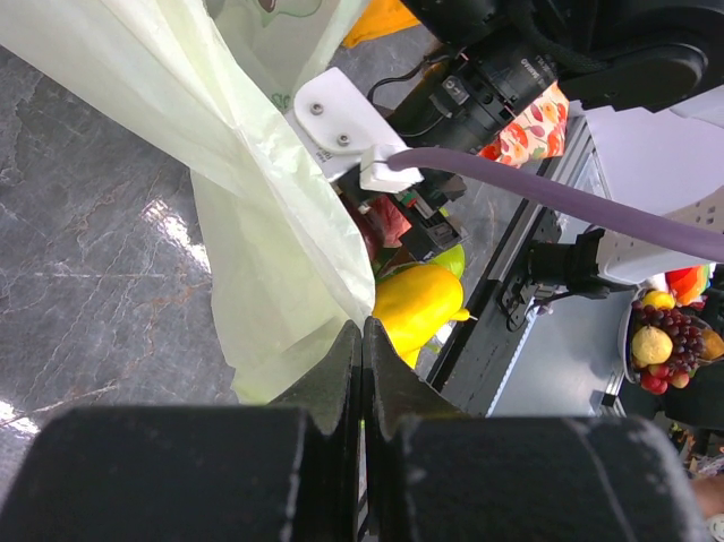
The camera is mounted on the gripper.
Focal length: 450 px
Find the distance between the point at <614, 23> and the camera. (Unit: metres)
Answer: 0.183 metres
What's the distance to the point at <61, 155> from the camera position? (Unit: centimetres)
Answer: 27.8 centimetres
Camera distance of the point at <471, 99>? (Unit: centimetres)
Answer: 24.2 centimetres
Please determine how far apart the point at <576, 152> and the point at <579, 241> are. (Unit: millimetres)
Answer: 248 millimetres
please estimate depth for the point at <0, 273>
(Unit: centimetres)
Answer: 26.2 centimetres
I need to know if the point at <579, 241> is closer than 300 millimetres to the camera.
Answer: no
